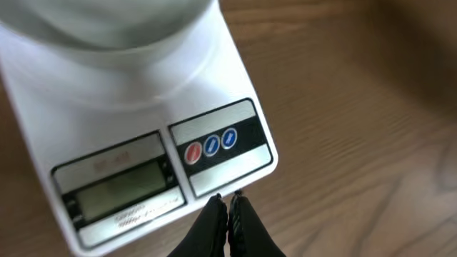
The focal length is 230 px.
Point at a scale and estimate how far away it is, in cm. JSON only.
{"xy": [215, 79], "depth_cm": 17.6}
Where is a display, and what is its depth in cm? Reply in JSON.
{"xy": [118, 187], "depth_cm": 14.9}
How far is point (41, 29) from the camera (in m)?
0.118
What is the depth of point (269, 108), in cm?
21.0
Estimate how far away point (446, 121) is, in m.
0.269
